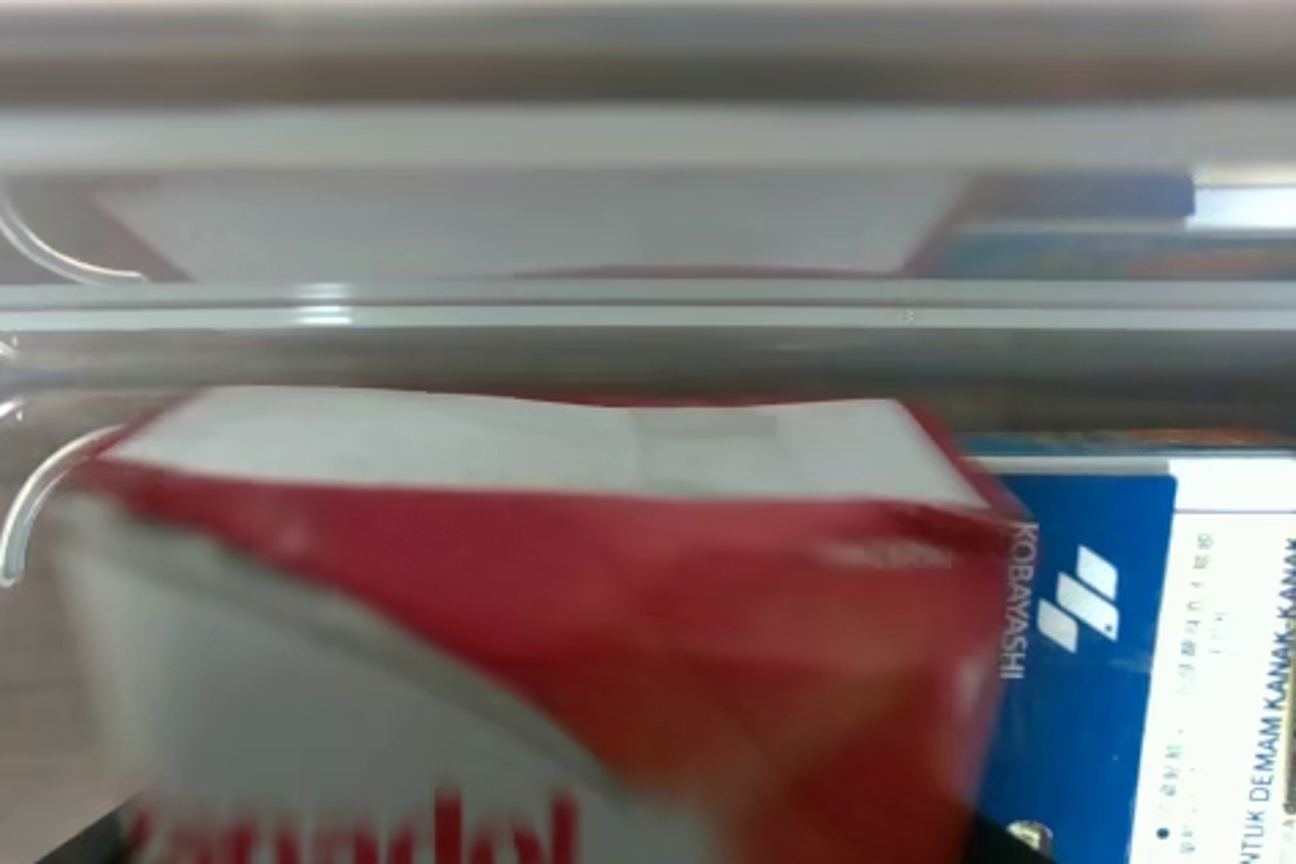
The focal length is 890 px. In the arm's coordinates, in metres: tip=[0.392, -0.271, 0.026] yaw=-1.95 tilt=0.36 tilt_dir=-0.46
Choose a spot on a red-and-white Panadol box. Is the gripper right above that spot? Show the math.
Red-and-white Panadol box: at (542, 657)
Where the gripper would land: (511, 806)
Gap right in the picture ≈ 0.001 m
Gap up in the picture ≈ 0.025 m
Picture right, in the arm's axes = (cos(yaw), sin(yaw)) = (cos(-1.95), sin(-1.95)) = (-0.370, -0.929)
Picture up, in the arm's axes = (-sin(yaw), cos(yaw)) = (0.929, -0.370)
Move = gap right × picture right + gap up × picture up = 0.001 × (-0.370, -0.929) + 0.025 × (0.929, -0.370) = (0.023, -0.010) m
Goal = tip + move = (0.392, -0.271) + (0.023, -0.010) = (0.415, -0.281) m
Distance to move = √(0.023² + (-0.010)²) = 0.025 m
Lined up (within 0.02 m)? 0.025 ≥ 0.02, so no
